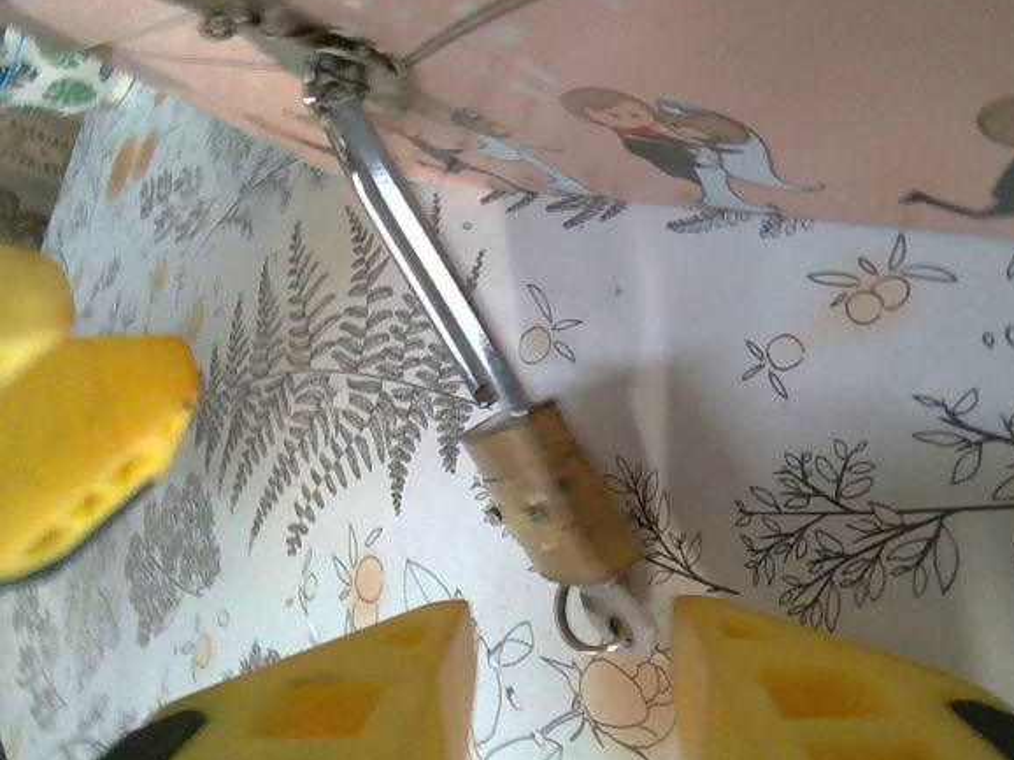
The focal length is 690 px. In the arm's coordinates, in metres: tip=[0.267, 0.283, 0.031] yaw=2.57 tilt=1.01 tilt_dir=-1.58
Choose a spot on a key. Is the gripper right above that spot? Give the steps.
Key: at (607, 618)
Where the gripper would land: (649, 632)
Error right in the picture ~ -0.007 m
Error up in the picture ~ 0.002 m
Picture right, in the arm's axes = (cos(yaw), sin(yaw)) = (cos(2.57), sin(2.57)) = (-0.841, 0.541)
Picture up, in the arm's axes = (-sin(yaw), cos(yaw)) = (-0.541, -0.841)
Move = error right * picture right + error up * picture up = -0.007 * (-0.841, 0.541) + 0.002 * (-0.541, -0.841) = (0.005, -0.005) m
Goal = tip + move = (0.267, 0.283) + (0.005, -0.005) = (0.272, 0.278) m
Length of the move = sqrt(0.005**2 + (-0.005)**2) = 0.007 m
Lined up (within 0.02 m)? 0.007 < 0.02, so yes
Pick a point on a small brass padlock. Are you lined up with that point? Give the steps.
Small brass padlock: at (548, 488)
Where the gripper would land: (649, 632)
Error right in the picture ~ -0.002 m
Error up in the picture ~ 0.020 m
Picture right, in the arm's axes = (cos(yaw), sin(yaw)) = (cos(2.57), sin(2.57)) = (-0.841, 0.541)
Picture up, in the arm's axes = (-sin(yaw), cos(yaw)) = (-0.541, -0.841)
Move = error right * picture right + error up * picture up = -0.002 * (-0.841, 0.541) + 0.020 * (-0.541, -0.841) = (-0.009, -0.018) m
Goal = tip + move = (0.267, 0.283) + (-0.009, -0.018) = (0.258, 0.265) m
Length of the move = sqrt((-0.009)**2 + (-0.018)**2) = 0.02012 m
Lined up (within 0.02 m)? 0.02012 >= 0.02, so no
